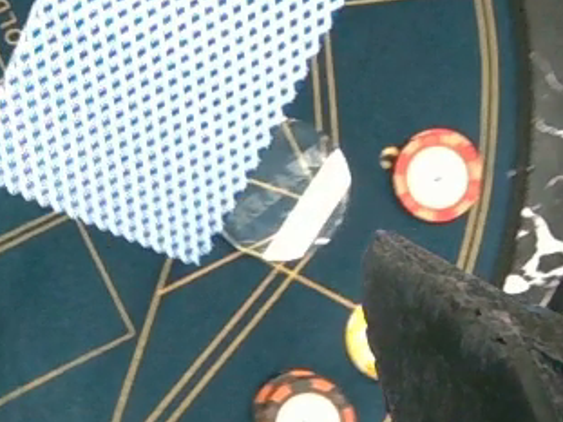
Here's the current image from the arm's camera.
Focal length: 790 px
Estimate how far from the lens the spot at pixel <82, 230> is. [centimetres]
approx. 33.7 cm
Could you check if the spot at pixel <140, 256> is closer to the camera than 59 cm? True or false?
true
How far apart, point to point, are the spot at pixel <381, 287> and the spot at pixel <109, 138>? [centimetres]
approx. 7.3 cm
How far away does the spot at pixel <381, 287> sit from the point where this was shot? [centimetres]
approx. 14.7 cm
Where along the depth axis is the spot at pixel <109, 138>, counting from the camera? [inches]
approx. 7.1 in
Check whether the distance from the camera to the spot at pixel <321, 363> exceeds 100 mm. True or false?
true
